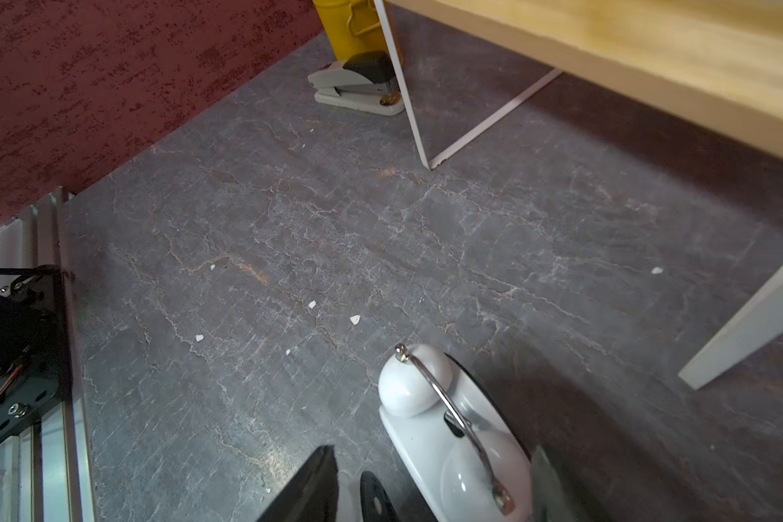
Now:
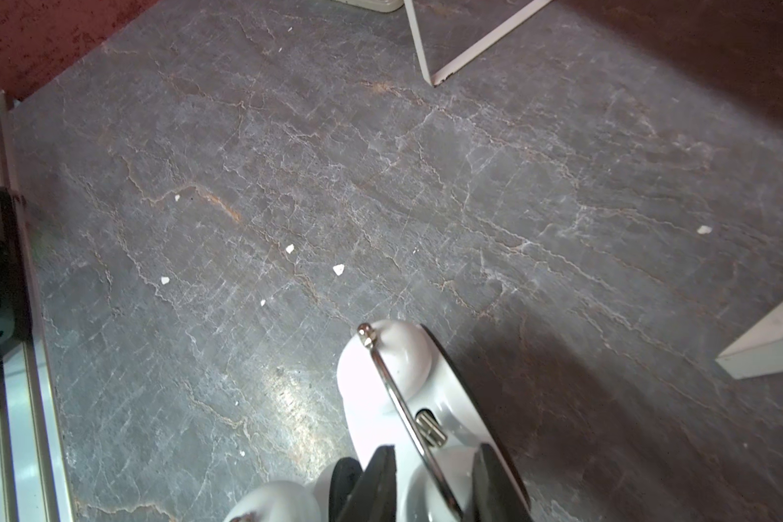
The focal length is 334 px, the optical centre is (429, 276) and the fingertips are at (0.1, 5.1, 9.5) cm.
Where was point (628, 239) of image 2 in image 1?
[597, 281]
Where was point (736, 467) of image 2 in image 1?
[707, 467]
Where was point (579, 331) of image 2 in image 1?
[563, 359]
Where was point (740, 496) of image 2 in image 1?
[713, 492]
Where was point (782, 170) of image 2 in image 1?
[712, 222]
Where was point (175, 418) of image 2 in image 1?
[205, 462]
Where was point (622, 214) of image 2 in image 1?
[590, 261]
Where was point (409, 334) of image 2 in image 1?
[434, 352]
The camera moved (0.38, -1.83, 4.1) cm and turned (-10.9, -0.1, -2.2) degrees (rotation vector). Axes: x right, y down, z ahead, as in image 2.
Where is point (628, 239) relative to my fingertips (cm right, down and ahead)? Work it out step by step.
In image 1: (597, 281)
Lens distortion: small
Without the rotation = (597, 281) rotated by (10.9, 0.1, 2.2) degrees = (601, 223)
Parallax in x = 601 - 628 = -27 px
Pixels from centre = 601 - 429 = 172 px
Depth = (focal length * move right - pixels from centre * move ahead) / parallax = (334 * 0.38 - 172 * 4.1) / (-27) = (126.92 - 705.2) / (-27) = -578.28 / (-27) = 21.4 cm
Right of the camera ~ 12.8 cm
Down from the camera ~ -2.2 cm
Offset = (right, down, depth) - fingertips = (12.8, -2.2, 21.4) - (0.1, 5.1, 9.5) = (12.7, -7.3, 11.9) cm
Would closing now pinch that exact spot? no
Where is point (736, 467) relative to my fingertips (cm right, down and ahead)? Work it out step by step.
In image 1: (707, 467)
Lens distortion: small
Without the rotation = (707, 467) rotated by (10.9, 0.1, 2.2) degrees = (678, 400)
Parallax in y = 400 - 467 = -67 px
Pixels from centre = 400 - 276 = 124 px
Depth = (focal length * move down - pixels from centre * move ahead) / parallax = (334 * (-1.83) - 124 * 4.1) / (-67) = (-611.22 - 508.4) / (-67) = -1119.62 / (-67) = 16.7 cm
Right of the camera ~ 15.4 cm
Down from the camera ~ 9.0 cm
Offset = (right, down, depth) - fingertips = (15.4, 9.0, 16.7) - (0.1, 5.1, 9.5) = (15.3, 3.9, 7.2) cm
Would closing now pinch that exact spot? no
